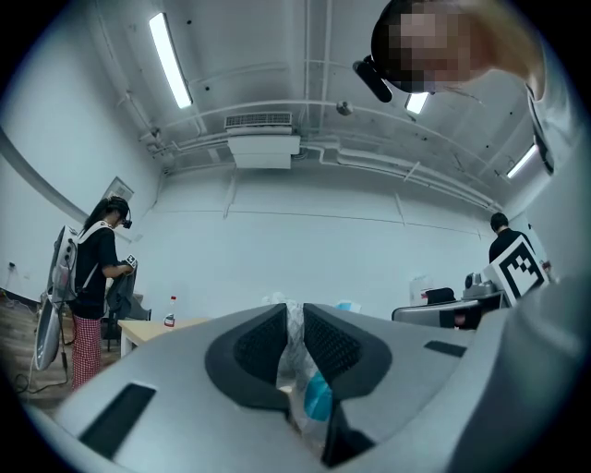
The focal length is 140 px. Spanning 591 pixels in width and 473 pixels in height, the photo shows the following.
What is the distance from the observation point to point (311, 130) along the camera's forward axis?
1.77 metres

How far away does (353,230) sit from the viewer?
1802 millimetres

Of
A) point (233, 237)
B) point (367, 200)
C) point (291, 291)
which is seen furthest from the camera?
point (367, 200)

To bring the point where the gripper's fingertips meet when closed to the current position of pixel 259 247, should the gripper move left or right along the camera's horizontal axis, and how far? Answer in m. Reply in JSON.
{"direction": "left", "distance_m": 0.434}

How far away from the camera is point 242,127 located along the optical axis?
1.50 m

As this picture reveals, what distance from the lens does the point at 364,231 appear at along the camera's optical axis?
5.902ft

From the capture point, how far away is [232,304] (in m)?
1.40

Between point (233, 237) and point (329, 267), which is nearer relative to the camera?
point (329, 267)

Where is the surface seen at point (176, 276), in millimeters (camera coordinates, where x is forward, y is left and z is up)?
(1509, 1573, -555)

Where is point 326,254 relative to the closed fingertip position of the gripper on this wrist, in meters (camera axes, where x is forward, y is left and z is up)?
(1.553, -0.382, -0.180)

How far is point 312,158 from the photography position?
91.43 inches

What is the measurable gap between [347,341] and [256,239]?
175.7cm

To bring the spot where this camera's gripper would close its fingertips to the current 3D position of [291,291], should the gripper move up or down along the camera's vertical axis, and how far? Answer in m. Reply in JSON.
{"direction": "down", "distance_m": 0.567}

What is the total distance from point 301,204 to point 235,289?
1.42m

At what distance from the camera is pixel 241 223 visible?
184.8 cm

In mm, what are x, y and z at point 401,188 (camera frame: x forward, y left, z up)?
(2181, -2006, 874)

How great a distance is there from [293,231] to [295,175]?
3.441 ft

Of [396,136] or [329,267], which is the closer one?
[329,267]

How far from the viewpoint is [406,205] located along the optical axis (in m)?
2.01

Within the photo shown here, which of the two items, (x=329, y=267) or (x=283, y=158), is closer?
(x=329, y=267)

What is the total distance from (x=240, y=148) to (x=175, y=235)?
1.63 metres

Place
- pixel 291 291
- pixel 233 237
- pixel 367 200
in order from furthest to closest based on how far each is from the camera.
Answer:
pixel 367 200 > pixel 233 237 > pixel 291 291

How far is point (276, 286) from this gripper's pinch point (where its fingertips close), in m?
1.50

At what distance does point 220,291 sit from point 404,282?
2.30 meters

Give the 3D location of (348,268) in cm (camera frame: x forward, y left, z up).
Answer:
(158.6, -64.9, -39.6)

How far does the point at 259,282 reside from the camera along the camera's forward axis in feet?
4.98

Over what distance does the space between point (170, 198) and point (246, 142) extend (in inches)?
72.31
